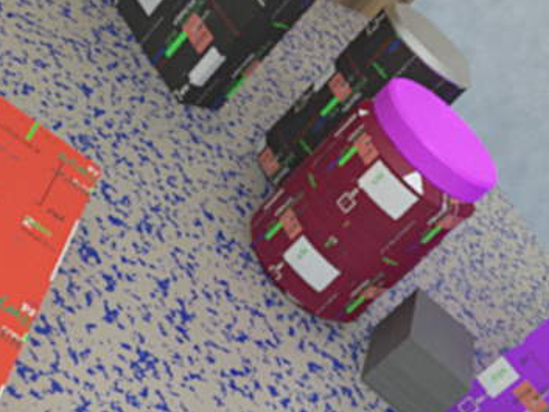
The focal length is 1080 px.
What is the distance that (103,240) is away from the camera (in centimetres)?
48.1

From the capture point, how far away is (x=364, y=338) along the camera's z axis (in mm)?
580

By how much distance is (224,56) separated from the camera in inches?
23.94

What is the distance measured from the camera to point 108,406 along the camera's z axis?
0.409m

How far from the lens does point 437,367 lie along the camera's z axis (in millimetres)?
533

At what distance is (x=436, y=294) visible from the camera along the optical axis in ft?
2.237

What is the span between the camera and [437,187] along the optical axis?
512 millimetres

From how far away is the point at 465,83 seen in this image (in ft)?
1.951

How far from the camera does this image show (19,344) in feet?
1.165
